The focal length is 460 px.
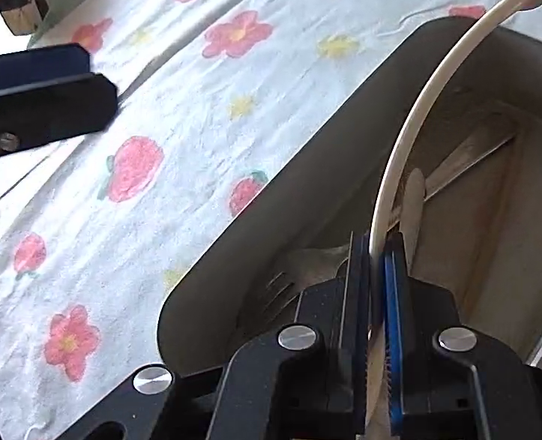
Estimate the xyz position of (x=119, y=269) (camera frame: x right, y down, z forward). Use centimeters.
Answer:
(-9.0, 3.1, 26.4)

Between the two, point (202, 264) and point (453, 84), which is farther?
point (453, 84)

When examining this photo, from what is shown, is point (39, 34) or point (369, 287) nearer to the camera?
point (369, 287)

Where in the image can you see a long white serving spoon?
(423, 94)

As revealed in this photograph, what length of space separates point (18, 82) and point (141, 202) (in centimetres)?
14.3

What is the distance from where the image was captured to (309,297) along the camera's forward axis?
0.103 meters

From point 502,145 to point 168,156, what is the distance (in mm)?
201

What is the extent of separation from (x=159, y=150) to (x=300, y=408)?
24.9 centimetres

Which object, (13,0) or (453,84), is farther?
(13,0)

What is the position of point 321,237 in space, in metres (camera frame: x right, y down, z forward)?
(0.025, 0.009, 0.228)

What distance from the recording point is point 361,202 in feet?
0.751

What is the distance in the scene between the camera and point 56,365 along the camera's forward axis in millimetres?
250

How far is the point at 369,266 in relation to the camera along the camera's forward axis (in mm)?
111

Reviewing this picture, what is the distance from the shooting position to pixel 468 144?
0.219m

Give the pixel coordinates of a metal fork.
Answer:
(288, 288)

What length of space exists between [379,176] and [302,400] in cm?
17.4

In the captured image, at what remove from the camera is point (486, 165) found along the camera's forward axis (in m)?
0.211

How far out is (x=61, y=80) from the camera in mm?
123

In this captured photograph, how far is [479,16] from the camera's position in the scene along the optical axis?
260 mm
